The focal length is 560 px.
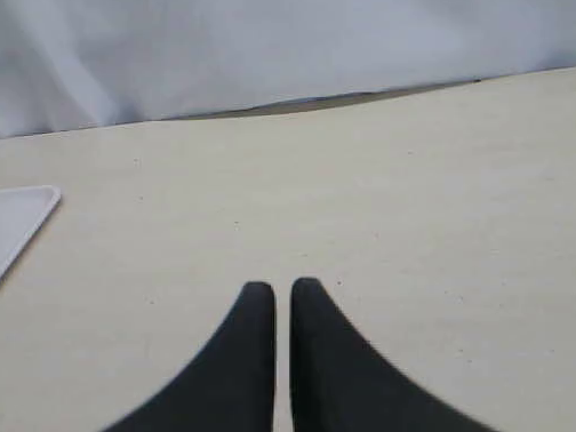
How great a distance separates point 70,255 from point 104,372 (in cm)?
14.8

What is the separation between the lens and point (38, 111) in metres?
0.710

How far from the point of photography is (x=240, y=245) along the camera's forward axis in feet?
1.496

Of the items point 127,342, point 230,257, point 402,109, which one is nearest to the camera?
point 127,342

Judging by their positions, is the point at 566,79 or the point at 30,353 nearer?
the point at 30,353

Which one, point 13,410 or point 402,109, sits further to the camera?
point 402,109

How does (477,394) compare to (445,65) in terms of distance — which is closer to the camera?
(477,394)

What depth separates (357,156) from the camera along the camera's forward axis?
1.819ft

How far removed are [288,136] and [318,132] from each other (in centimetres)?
3.3

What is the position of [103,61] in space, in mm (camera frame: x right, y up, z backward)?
(-225, 189, -671)

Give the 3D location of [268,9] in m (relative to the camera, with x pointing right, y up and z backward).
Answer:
(-0.022, 0.231, -0.621)

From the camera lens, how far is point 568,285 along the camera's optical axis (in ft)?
1.260

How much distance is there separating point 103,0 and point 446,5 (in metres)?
0.382

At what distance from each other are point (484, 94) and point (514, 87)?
0.119ft

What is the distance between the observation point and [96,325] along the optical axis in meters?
0.395

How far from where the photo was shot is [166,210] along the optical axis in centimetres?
51.6

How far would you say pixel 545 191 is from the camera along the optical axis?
1.545 ft

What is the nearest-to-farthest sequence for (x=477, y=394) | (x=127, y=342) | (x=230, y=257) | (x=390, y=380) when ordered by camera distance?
1. (x=390, y=380)
2. (x=477, y=394)
3. (x=127, y=342)
4. (x=230, y=257)

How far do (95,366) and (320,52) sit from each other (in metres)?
0.432

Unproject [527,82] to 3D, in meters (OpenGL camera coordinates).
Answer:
(0.269, 0.151, -0.648)

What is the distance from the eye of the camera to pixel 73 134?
27.99 inches

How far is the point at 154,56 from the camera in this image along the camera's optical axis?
2.169ft

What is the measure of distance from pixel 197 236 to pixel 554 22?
47.0 centimetres
